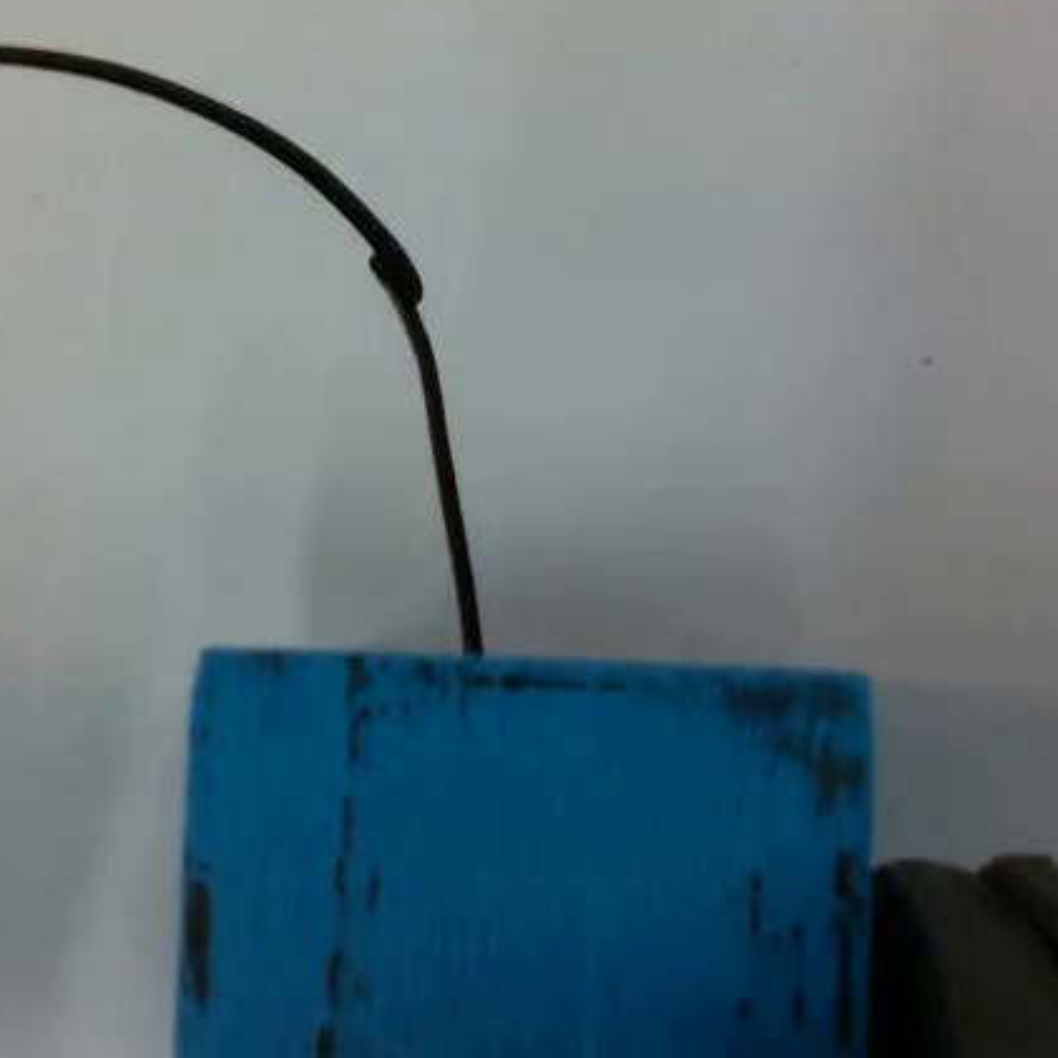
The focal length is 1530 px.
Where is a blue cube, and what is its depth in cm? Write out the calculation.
Location: (523, 878)
Opposite edges: (183, 882), (871, 903)
Apparent size = √((871 − 183)² + (903 − 882)²) = 688 px
True size ≈ 4.4 cm
Depth = focal length × true size ÷ apparent size = 1530 × 4.4 ÷ 688 = 9.8 cm
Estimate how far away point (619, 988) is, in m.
0.10
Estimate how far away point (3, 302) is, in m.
0.18
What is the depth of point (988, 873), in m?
0.12
